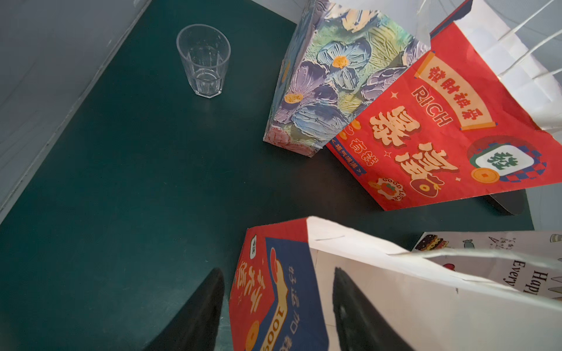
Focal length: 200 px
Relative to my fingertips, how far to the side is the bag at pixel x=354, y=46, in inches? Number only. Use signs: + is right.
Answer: +2.9
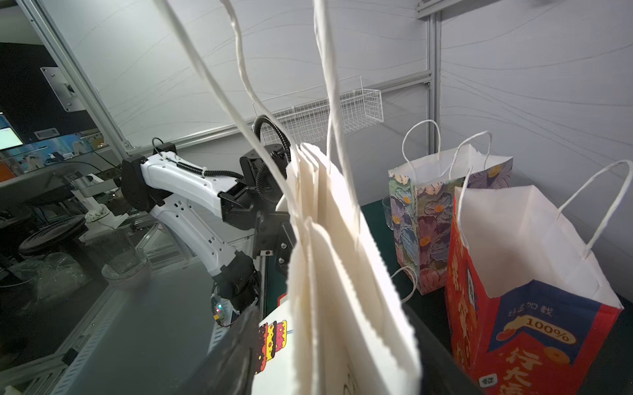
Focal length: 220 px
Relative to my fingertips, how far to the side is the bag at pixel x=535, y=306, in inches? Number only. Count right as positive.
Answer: +8.7
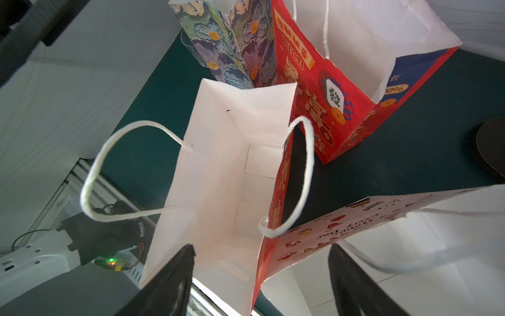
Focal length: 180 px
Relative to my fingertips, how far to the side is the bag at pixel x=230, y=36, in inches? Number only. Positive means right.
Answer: -1.9
